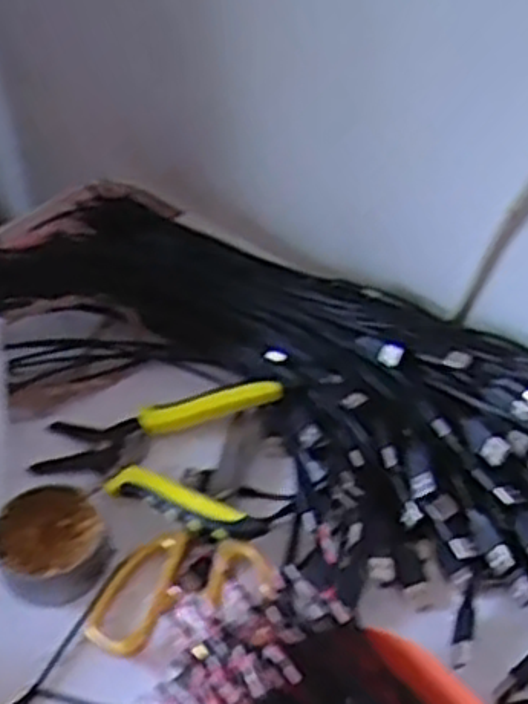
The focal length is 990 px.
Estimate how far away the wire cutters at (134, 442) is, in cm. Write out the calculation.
Edge pixels: (29, 469), (283, 389)
Real size ≈ 15.8 cm
Size in pixels = √((283 − 29)² + (469 − 389)²) = 266 px
Depth = focal length × real size ÷ size in pixels = 990 × 15.8 ÷ 266 = 58.8 cm
